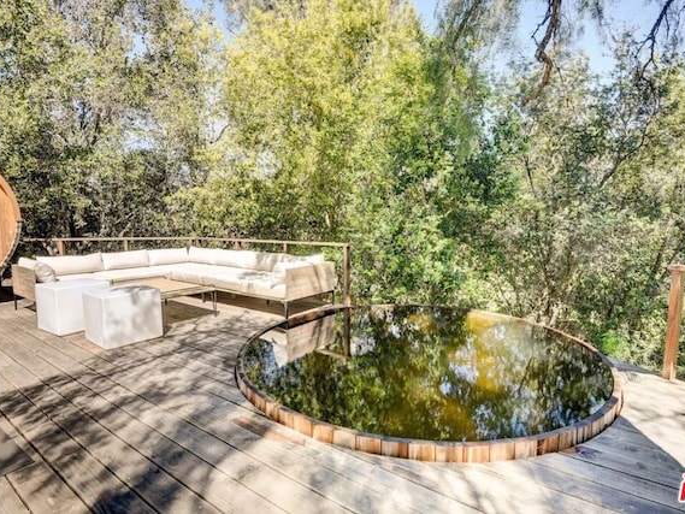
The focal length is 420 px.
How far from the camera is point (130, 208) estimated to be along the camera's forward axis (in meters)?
8.87

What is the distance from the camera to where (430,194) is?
700 cm

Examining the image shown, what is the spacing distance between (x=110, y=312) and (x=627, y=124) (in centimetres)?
713

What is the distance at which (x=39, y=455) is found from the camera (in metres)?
2.10

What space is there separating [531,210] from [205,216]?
624 centimetres

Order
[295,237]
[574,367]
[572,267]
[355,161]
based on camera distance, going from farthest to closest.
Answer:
[295,237] > [355,161] > [572,267] > [574,367]

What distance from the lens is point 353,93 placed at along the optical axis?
8.17 meters

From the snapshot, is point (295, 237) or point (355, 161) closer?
point (355, 161)

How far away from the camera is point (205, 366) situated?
10.8 ft

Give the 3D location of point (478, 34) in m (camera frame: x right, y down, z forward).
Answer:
(1.17, -1.91, 3.63)

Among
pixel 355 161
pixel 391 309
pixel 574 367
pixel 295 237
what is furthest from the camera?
pixel 295 237

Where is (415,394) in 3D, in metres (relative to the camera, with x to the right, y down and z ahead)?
(0.49, 0.92, 2.83)

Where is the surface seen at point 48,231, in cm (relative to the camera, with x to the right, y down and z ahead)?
(-561, -48, 825)

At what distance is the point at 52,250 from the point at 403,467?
8.36 meters

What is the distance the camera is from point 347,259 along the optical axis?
5266mm

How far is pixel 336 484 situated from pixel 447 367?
5.54 feet

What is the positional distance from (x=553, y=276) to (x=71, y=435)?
686 centimetres

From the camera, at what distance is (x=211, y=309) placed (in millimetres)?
5271

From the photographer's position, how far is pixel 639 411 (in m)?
2.57

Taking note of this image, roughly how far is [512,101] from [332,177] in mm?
3510

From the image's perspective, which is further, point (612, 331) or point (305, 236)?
point (305, 236)

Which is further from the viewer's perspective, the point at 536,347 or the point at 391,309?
the point at 391,309

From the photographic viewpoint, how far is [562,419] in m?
2.39
